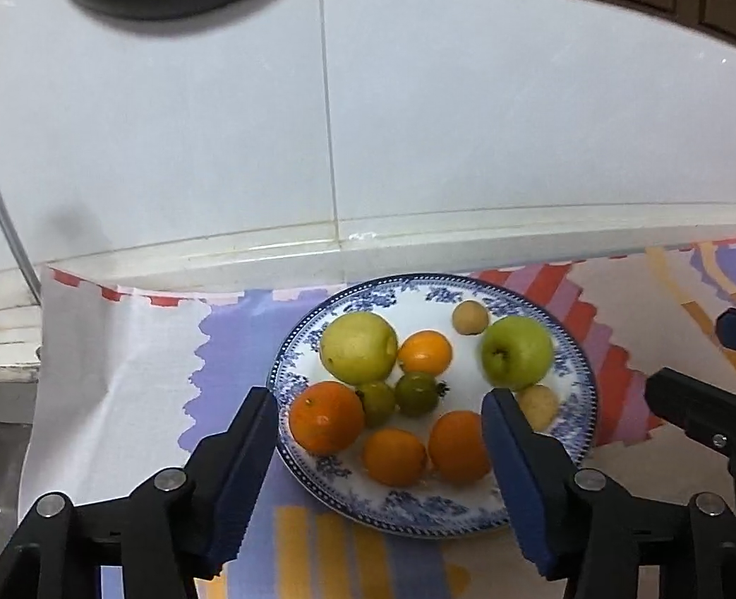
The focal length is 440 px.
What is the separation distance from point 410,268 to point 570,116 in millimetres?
186

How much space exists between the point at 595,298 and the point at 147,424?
36.9 cm

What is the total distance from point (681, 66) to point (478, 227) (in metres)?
0.252

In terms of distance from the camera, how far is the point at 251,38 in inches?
9.54

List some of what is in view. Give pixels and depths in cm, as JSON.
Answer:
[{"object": "small green fruit", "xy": [418, 393], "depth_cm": 24.9}, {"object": "blue-and-white plate", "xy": [586, 407], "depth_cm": 24.2}, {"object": "yellow-green fruit", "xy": [358, 347], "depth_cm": 25.9}, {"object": "green apple", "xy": [516, 348], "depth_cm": 24.9}]

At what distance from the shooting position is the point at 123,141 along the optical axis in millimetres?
271

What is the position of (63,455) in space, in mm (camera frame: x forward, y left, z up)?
(231, 210, -109)

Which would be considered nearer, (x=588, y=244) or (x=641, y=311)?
(x=641, y=311)

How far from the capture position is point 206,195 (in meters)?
0.310

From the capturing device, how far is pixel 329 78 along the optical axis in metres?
0.268

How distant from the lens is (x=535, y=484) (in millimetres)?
76

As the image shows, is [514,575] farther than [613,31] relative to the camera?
No

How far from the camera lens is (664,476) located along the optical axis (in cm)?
20.6

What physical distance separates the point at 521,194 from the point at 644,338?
0.524 ft

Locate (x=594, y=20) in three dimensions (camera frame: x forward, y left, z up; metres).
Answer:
(0.249, -0.173, 0.213)

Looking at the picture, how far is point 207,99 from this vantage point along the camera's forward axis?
26.4 cm

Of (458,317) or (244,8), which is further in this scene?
(458,317)

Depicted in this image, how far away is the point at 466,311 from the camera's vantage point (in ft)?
1.006
